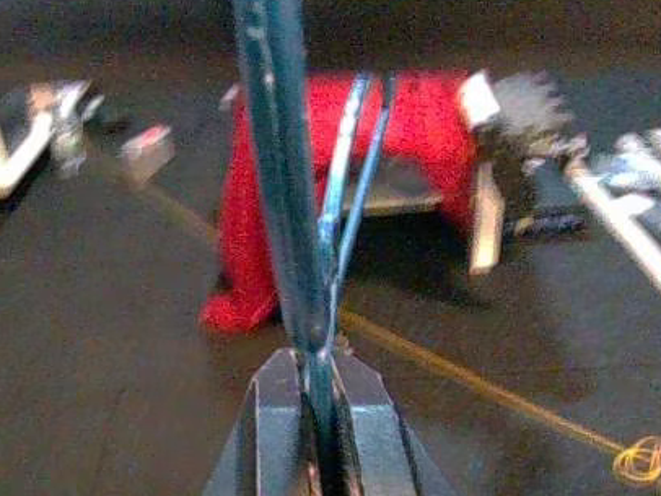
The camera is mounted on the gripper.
- the point at (502, 8) distance to camera: 0.09 metres.
- range to the point at (482, 161): 1.10 metres.
- spatial distance the point at (385, 469) to the point at (502, 8): 0.06 metres.
- the point at (385, 469) or the point at (497, 111) in front: The point at (385, 469).
